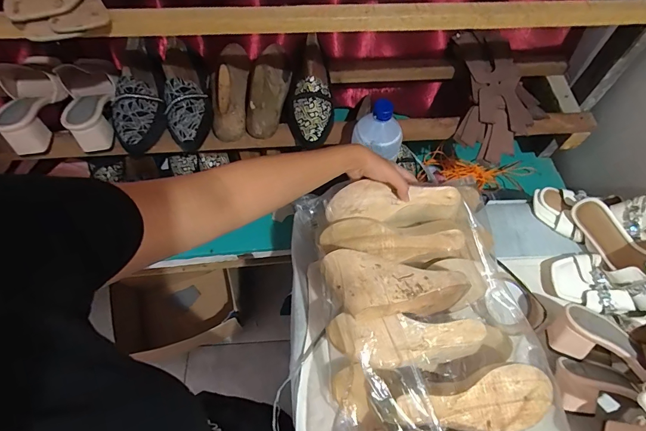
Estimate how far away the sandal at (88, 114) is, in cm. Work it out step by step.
Edge pixels: (85, 68), (86, 152)
Real size parallel to the image plane ≈ 14.9 cm
Size in the image = √((86 − 85)² + (152 − 68)²) = 84 px
Focal length ≈ 360 px
Depth = focal length × real size / size in the image = 360 × 14.9 / 84 = 63.9 cm
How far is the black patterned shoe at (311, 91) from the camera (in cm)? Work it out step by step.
Edge pixels: (311, 33), (310, 149)
Real size parallel to the image plane ≈ 21.6 cm
Size in the image = √((311 − 310)² + (149 − 33)²) = 116 px
Depth = focal length × real size / size in the image = 360 × 21.6 / 116 = 67.0 cm
